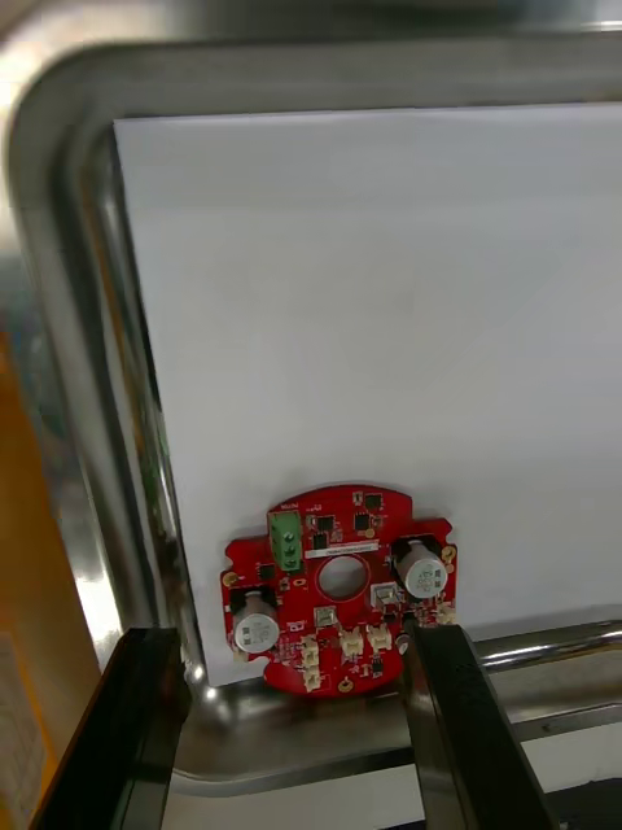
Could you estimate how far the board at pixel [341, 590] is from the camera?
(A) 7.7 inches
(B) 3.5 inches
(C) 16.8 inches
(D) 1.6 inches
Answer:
A
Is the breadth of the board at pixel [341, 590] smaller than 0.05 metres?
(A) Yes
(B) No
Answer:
B
